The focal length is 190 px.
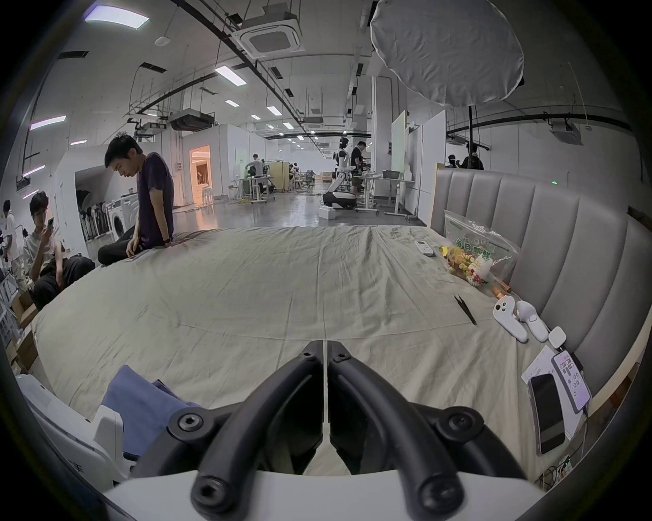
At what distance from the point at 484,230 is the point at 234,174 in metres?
7.365

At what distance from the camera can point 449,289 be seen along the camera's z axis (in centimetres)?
45.9

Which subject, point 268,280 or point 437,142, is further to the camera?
point 437,142

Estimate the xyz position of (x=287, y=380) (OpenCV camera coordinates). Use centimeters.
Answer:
(-1.5, 4.8, 6.7)

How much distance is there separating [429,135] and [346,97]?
5.055m

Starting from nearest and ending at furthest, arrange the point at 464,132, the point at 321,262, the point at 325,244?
the point at 321,262 < the point at 325,244 < the point at 464,132

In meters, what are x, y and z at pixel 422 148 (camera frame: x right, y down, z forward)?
(1.631, -1.907, 2.641)

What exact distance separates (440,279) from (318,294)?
0.362 meters

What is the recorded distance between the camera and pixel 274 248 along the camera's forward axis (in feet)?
2.381

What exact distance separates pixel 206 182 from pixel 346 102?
19.544 ft

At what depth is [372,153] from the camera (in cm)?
496.2

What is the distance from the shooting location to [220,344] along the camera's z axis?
30.5 centimetres

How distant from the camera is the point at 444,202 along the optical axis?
0.817 meters

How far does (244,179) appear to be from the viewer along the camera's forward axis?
5.556 metres

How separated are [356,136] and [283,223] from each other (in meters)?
4.981

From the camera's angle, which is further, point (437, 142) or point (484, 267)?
point (437, 142)

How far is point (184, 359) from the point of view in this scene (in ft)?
0.840

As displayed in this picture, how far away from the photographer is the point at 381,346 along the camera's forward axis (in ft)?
1.029

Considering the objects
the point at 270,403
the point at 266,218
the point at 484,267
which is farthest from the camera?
the point at 266,218

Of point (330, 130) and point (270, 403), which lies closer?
point (270, 403)

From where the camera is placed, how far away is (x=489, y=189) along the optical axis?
494 mm

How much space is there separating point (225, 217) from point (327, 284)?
4.043m

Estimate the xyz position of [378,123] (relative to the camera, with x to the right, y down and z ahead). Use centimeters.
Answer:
(151.2, -396.0, 454.5)
